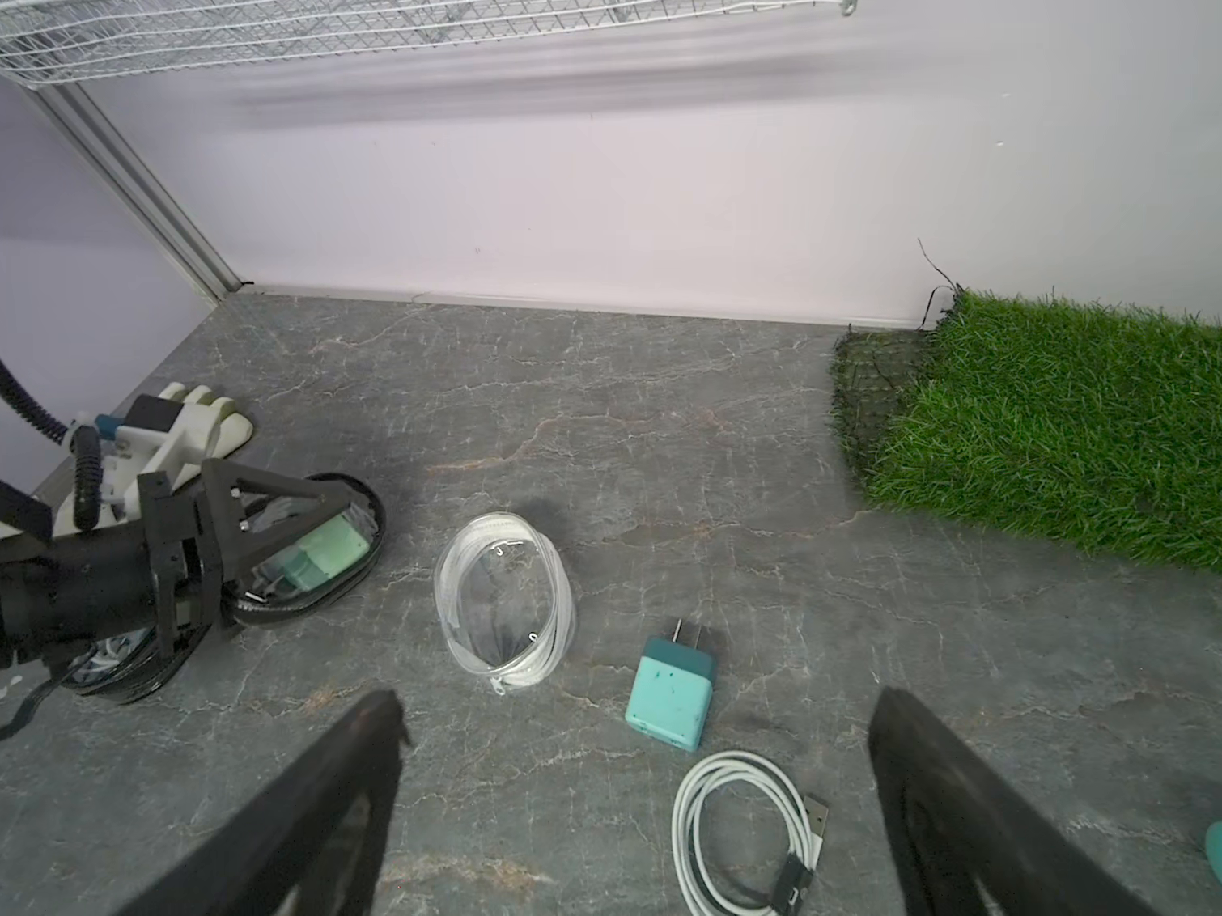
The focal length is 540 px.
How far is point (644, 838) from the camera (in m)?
0.285
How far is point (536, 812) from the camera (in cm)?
29.9
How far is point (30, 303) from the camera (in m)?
0.546
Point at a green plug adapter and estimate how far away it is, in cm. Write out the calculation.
Location: (673, 681)
Edges: (637, 672), (711, 693)
Apparent span = √((711 − 637)² + (693 − 672)²) = 77 px
True span ≈ 4.2 cm
Depth = focal length × true span ÷ apparent span = 540 × 4.2 ÷ 77 = 29.5 cm
